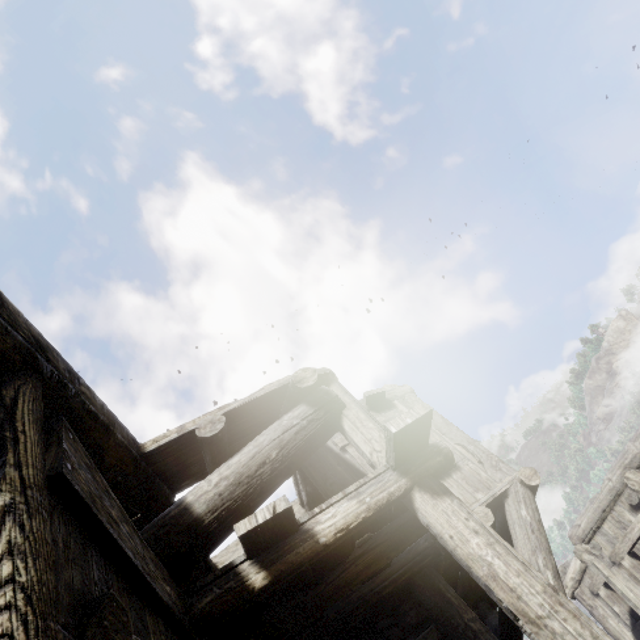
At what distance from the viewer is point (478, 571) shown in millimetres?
3351

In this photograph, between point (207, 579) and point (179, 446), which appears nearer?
point (207, 579)

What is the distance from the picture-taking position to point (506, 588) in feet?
10.3

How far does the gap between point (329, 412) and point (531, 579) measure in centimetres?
246

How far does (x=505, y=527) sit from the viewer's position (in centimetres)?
617

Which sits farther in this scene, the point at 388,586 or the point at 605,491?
the point at 605,491

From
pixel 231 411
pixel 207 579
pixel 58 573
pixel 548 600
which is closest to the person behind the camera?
pixel 58 573

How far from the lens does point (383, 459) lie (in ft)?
14.1

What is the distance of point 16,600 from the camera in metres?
1.22

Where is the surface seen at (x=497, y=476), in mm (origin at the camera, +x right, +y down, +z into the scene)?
(2821, 2494, 6402)

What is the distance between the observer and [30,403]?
2054 millimetres

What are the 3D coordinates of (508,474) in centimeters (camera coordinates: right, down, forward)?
(297, 244, 637)

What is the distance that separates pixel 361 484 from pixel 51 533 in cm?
282

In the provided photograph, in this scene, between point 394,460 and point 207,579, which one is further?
point 394,460

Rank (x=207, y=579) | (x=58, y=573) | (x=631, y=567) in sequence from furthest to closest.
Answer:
(x=631, y=567) > (x=207, y=579) > (x=58, y=573)

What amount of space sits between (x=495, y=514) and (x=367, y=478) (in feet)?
12.6

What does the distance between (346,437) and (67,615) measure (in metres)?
3.51

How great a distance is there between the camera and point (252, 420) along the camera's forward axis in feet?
18.1

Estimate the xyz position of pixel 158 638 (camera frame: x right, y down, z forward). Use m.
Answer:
(-0.96, 1.90, 2.48)

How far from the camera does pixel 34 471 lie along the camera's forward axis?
1709 millimetres

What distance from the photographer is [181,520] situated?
12.5 feet

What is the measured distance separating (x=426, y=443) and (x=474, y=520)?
2.73 ft

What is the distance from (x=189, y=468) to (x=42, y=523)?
4548 millimetres
